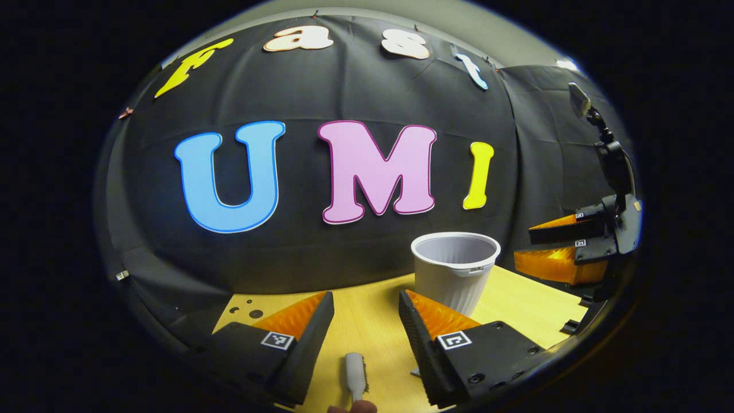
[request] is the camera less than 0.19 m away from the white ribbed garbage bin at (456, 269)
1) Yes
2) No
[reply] 2)
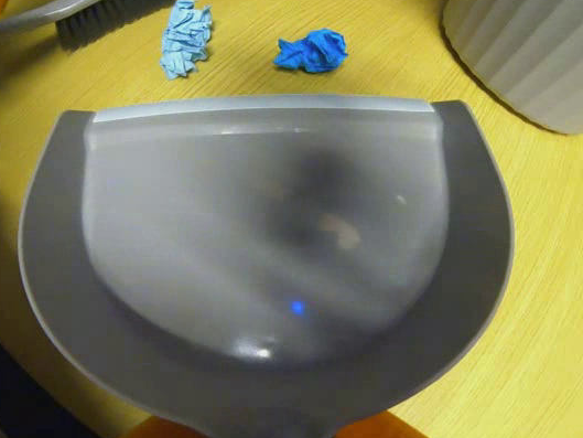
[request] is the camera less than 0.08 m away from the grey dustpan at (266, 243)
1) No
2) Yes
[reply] 1)
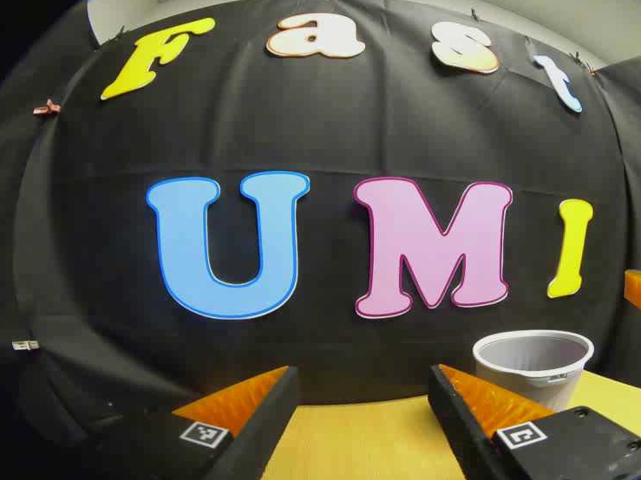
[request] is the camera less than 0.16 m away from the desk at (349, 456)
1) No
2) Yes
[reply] 1)
